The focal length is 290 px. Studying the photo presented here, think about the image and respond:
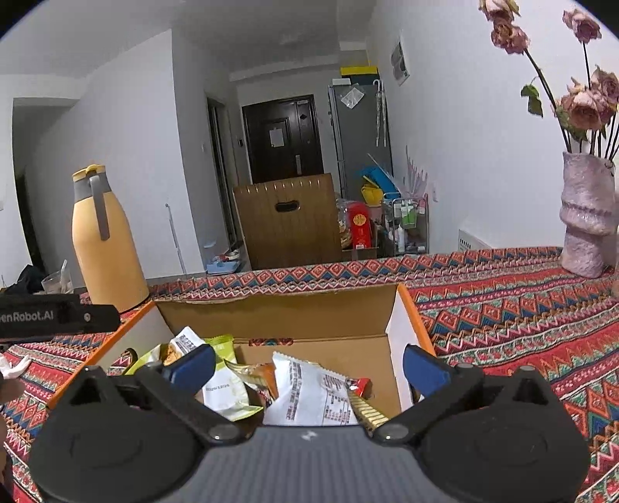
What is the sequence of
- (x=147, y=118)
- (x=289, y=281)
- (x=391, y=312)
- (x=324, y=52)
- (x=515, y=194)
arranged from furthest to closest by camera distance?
(x=324, y=52)
(x=147, y=118)
(x=515, y=194)
(x=289, y=281)
(x=391, y=312)

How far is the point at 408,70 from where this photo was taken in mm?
1538

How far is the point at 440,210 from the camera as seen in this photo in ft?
5.21

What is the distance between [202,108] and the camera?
107.49 inches

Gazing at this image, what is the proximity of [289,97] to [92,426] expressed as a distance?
4889 millimetres

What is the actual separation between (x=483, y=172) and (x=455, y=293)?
903 millimetres

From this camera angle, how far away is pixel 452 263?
0.52 meters

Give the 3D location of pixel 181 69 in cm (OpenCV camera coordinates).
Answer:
(-131.4, -213.7, 212.9)

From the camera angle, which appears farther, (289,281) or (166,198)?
(166,198)

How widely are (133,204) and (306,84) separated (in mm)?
3197

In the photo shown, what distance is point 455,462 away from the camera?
0.135 ft

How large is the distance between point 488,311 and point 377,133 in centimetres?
274.2

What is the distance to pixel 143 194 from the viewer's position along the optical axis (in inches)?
97.04

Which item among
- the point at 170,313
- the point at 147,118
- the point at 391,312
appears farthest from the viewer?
the point at 147,118

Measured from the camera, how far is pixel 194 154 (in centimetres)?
260.2

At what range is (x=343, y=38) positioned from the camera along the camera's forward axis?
8.526 feet

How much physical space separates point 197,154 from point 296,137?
2088 millimetres

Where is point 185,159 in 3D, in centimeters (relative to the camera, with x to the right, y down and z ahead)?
(-120.5, -115.2, 241.4)

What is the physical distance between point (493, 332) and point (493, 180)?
0.92 m

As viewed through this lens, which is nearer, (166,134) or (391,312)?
(391,312)

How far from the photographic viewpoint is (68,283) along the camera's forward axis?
0.52 metres

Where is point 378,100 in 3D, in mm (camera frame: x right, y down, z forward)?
(679, -1803, 2442)

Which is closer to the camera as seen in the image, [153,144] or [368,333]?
[368,333]
